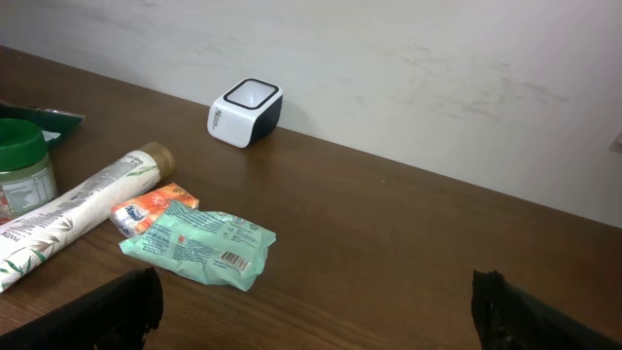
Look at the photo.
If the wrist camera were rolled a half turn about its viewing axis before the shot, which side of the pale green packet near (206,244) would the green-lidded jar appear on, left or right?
right
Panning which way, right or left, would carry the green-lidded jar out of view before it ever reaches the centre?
right
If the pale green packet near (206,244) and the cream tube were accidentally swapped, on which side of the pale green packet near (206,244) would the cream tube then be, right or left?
right
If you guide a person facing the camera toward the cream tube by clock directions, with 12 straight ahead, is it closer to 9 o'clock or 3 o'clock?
3 o'clock
